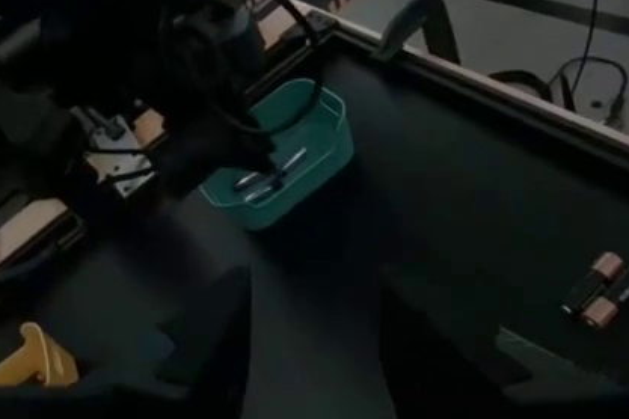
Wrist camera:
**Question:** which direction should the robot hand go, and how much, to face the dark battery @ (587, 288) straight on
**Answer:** 197 mm to the right and 107 mm down.

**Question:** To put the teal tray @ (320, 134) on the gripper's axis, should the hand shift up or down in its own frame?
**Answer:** Down.

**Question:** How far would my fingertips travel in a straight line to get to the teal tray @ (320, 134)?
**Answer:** 421 mm.

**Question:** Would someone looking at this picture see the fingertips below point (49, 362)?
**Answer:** No.

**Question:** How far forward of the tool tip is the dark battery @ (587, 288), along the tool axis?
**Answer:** 174 mm.

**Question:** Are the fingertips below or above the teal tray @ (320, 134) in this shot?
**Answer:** Below.

